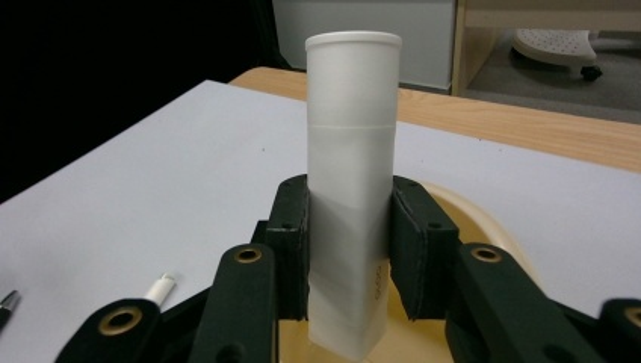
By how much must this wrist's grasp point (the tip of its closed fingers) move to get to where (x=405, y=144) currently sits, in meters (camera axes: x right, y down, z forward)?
(0.072, -0.043, 0.192)

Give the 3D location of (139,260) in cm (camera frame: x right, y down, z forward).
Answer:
(-14.4, 6.3, 26.1)

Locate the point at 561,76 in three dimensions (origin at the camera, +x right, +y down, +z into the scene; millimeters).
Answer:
(1059, -463, 1421)

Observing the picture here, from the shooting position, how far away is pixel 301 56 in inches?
67.25

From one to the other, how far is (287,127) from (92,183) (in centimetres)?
22.2

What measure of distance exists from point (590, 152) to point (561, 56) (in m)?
1.437

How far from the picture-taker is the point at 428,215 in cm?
7.9

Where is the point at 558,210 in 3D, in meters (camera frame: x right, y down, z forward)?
(0.163, 0.020, 0.222)

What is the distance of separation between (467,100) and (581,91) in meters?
1.327

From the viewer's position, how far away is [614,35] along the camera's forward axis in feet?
4.973

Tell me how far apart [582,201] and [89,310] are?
1.167 ft

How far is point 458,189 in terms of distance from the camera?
0.252 meters

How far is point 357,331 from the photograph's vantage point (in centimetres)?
9.3

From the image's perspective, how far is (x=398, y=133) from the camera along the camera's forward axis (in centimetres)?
32.0

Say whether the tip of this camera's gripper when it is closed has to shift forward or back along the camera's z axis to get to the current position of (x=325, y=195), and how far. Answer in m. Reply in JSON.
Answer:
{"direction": "back", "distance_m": 0.023}

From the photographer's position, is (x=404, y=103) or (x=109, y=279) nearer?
(x=109, y=279)

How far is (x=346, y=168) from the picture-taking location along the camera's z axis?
8.5 cm

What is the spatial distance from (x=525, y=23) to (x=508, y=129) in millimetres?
1060

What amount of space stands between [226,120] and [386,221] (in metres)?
0.351

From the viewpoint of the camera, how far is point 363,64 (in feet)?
0.257

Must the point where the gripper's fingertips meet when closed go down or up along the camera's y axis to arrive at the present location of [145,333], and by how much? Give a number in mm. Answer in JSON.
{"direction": "down", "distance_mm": 17}

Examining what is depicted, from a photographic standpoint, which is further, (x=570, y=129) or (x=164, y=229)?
(x=570, y=129)

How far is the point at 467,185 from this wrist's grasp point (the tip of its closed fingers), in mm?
178

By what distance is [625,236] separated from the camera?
0.200 m

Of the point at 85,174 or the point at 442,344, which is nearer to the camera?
the point at 442,344

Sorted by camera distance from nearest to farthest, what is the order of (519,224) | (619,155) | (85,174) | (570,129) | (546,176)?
(519,224) → (546,176) → (619,155) → (570,129) → (85,174)

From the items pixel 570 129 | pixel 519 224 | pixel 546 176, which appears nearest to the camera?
pixel 519 224
